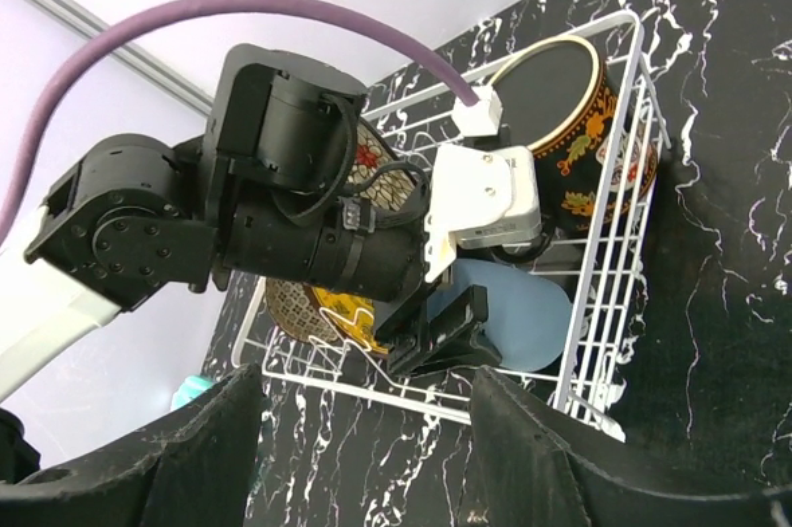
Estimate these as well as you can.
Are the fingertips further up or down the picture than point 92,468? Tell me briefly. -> In the picture, the fingertips appear further up.
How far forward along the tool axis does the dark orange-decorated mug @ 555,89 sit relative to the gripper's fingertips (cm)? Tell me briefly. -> Close to 26.9 centimetres.
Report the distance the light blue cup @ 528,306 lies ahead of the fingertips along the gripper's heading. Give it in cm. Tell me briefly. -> Estimated 15.5 centimetres.
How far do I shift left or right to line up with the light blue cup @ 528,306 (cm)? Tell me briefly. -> Best guess: 11.4 centimetres right.
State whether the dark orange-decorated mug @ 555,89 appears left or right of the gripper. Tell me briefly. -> Right, no doubt.
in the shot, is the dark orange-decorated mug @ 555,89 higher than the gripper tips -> Yes.
